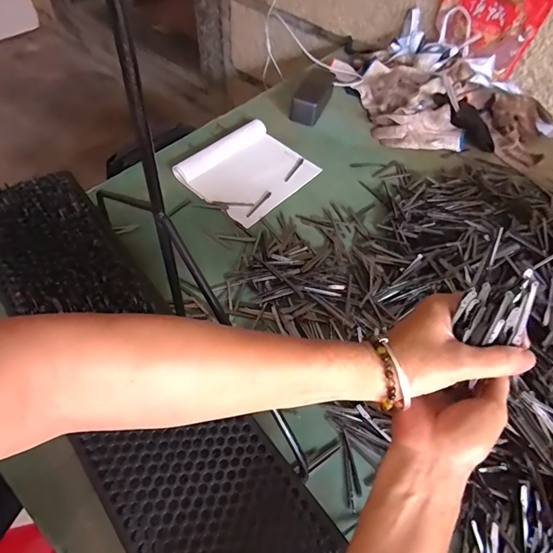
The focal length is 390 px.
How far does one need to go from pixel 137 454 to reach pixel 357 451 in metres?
0.228

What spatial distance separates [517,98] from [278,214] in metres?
0.568

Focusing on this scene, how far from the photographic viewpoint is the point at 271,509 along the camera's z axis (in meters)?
0.337

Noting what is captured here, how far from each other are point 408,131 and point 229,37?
2.845 feet

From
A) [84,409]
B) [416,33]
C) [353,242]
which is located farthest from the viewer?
[416,33]

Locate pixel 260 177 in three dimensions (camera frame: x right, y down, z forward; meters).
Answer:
(-0.028, -0.169, 0.665)

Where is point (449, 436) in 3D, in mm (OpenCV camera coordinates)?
(126, 116, 283)

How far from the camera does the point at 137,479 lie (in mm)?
344

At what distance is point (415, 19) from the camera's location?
2.831 feet

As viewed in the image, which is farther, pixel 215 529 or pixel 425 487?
pixel 215 529

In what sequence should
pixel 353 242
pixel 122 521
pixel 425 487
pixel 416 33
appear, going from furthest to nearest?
1. pixel 416 33
2. pixel 353 242
3. pixel 122 521
4. pixel 425 487

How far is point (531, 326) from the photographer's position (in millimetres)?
448

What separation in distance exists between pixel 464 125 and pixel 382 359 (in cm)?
68.0

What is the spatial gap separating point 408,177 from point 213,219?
35.9 centimetres

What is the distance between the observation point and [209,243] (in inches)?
23.06

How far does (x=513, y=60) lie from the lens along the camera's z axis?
79.6 cm

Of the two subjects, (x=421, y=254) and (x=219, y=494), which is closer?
(x=219, y=494)

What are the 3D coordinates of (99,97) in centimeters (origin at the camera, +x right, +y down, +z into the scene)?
(-74.1, -74.9, 163.6)

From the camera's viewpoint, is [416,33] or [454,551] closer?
[454,551]

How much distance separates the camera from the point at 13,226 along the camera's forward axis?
0.472 m

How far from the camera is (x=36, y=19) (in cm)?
203.2

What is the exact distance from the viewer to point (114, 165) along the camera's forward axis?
66.4 cm

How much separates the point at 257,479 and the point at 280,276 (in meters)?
0.263
